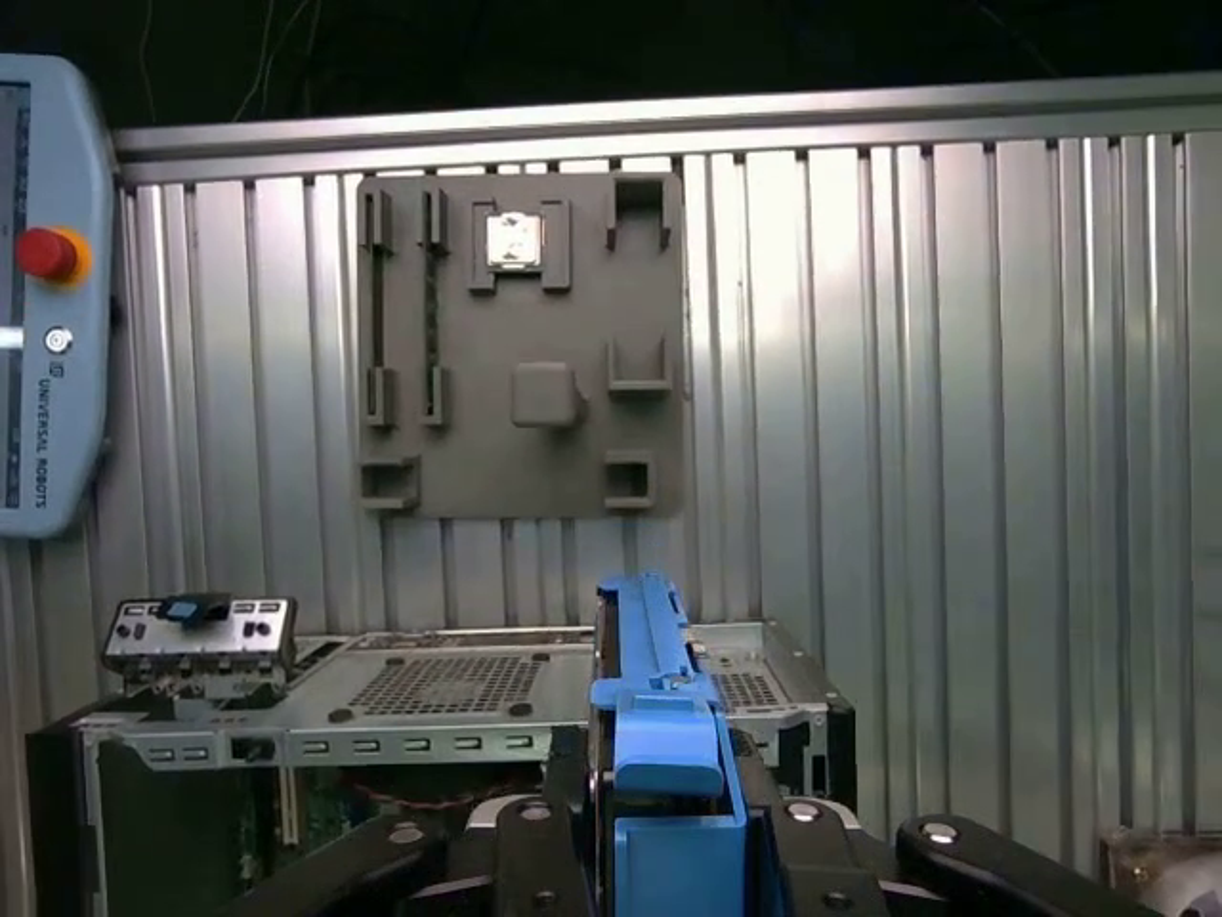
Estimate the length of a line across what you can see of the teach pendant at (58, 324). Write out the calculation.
Real span ≈ 29.1 cm
Endpoints: (58, 58), (58, 533)
Span in pixels = 533 − 58 = 475 px
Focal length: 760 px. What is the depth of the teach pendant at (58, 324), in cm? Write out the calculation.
Distance from the camera = focal length × real span ÷ span in pixels = 760 × 29.1 ÷ 475 = 46.6 cm
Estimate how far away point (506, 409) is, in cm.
48.6
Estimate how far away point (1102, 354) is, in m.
0.48
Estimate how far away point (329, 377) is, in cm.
49.4
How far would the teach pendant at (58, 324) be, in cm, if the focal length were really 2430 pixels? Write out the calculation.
Distance from the camera = focal length × real span ÷ span in pixels = 2430 × 29.1 ÷ 475 = 148.9 cm
